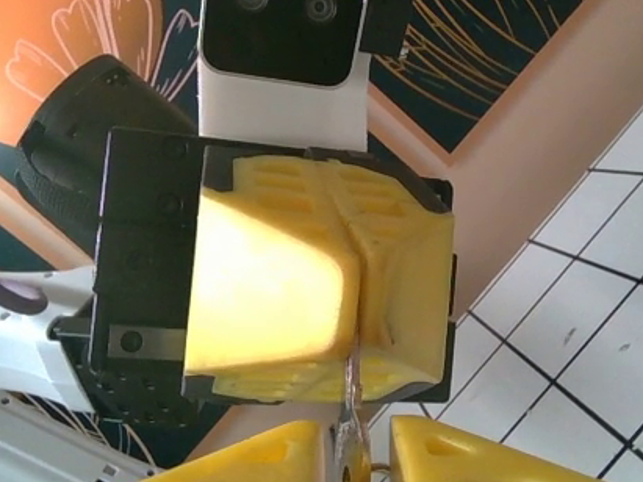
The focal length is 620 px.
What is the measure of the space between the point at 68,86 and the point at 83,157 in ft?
0.086

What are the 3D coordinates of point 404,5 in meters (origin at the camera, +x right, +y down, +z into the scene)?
(0.023, -0.064, 0.165)

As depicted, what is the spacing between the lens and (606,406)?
1.317ft

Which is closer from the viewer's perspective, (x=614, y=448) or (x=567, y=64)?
(x=614, y=448)

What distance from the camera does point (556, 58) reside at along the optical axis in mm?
706

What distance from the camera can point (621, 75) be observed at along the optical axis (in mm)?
712

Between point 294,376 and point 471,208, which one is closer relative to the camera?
point 294,376

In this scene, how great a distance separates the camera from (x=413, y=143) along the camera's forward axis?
27.99 inches

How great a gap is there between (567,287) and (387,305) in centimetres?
48.9

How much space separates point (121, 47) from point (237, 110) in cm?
55.8

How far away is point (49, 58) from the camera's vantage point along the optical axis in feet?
2.166

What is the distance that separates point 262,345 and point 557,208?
0.614 meters

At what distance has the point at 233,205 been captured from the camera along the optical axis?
107 mm

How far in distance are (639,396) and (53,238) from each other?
592 mm

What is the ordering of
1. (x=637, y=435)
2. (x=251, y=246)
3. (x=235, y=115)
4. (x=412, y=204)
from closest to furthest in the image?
(x=251, y=246) < (x=412, y=204) < (x=235, y=115) < (x=637, y=435)

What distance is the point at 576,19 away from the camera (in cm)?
70.2

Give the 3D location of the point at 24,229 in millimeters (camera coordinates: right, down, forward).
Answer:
(-327, -13, 687)

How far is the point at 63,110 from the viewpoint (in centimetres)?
22.5

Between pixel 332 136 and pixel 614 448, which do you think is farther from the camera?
pixel 614 448

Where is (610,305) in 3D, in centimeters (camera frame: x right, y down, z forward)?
(22.2, 5.0, 46.7)

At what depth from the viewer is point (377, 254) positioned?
94 millimetres

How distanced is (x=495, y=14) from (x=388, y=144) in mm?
193

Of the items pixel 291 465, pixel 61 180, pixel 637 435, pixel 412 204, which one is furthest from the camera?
pixel 637 435
